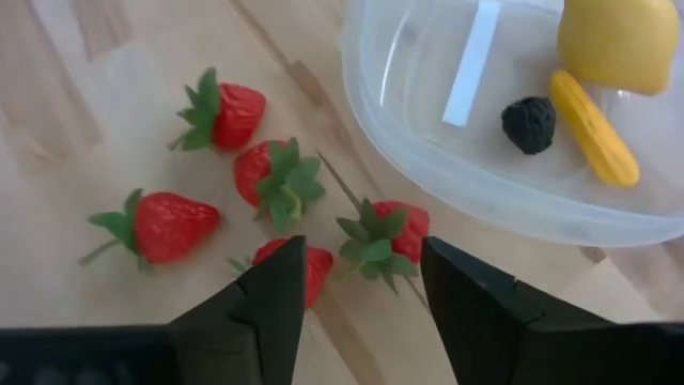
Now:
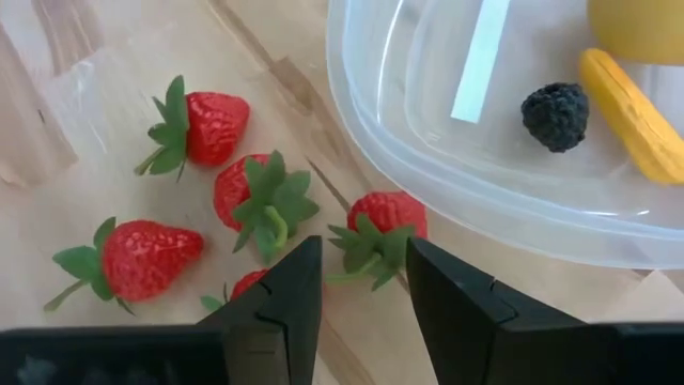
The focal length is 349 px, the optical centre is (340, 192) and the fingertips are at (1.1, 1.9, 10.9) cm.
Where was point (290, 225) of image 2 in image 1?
[302, 202]
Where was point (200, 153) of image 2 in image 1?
[225, 135]
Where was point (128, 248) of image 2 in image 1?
[159, 214]
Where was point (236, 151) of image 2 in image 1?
[253, 136]
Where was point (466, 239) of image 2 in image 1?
[448, 216]
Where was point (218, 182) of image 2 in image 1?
[238, 161]
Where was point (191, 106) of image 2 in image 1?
[221, 94]
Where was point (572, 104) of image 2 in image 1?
[542, 114]
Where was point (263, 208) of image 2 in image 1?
[279, 186]
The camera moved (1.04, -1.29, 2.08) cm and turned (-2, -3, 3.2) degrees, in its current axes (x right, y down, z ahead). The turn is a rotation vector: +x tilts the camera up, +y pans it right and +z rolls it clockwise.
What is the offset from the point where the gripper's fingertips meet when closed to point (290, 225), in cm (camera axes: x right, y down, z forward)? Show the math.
In image 1: (302, 202)
Lens distortion: small
With the camera's turn undone = (302, 202) rotated by (2, 3, -3.2) degrees = (321, 191)
Parallax in y = 191 − 225 = -34 px
Pixels from centre = 191 − 192 = -1 px
Depth = (focal length × move down − pixels from centre × move ahead) / parallax = (349 × (-1.29) − (-1) × 2.08) / (-34) = (-450.21 − (-2.08)) / (-34) = -448.13 / (-34) = 13.2 cm
Right of the camera = (x − centre x) × depth / focal length = (290 − 340) × 13.2 / 349 = -1.9 cm
Down from the camera = (y − centre y) × depth / focal length = (225 − 192) × 13.2 / 349 = 1.2 cm
From the fingertips = (right, down, depth) − fingertips = (-1.9, 1.2, 13.2) − (1.1, 1.9, 10.9) = (-3.0, -0.7, 2.3) cm
Would closing now pinch that exact spot? no
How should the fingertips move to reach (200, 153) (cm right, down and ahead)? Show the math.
In image 1: (225, 135)
Lens distortion: small
With the camera's turn undone = (225, 135) rotated by (2, 3, -3.2) degrees = (241, 129)
Parallax in x = 241 − 200 = 41 px
Pixels from centre = 241 − 340 = -99 px
Depth = (focal length × move right − pixels from centre × move ahead) / parallax = (349 × 1.04 − (-99) × 2.08) / 41 = (362.96 − (-205.92)) / 41 = 568.88 / 41 = 13.9 cm
Right of the camera = (x − centre x) × depth / focal length = (200 − 340) × 13.9 / 349 = -5.6 cm
Down from the camera = (y − centre y) × depth / focal length = (153 − 192) × 13.9 / 349 = -1.6 cm
From the fingertips = (right, down, depth) − fingertips = (-5.6, -1.6, 13.9) − (1.1, 1.9, 10.9) = (-6.7, -3.5, 3.0) cm
Would closing now pinch that exact spot? no
